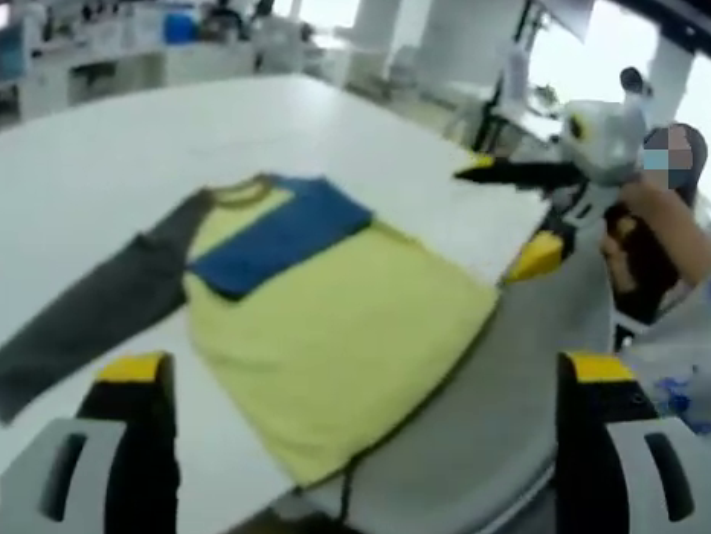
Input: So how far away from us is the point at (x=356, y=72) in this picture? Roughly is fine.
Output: About 371cm
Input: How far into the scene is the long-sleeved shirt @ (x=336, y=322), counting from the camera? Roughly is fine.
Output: About 37cm
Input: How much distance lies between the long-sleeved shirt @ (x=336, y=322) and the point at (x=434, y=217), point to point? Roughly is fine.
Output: About 32cm
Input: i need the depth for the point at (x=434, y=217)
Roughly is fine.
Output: About 59cm
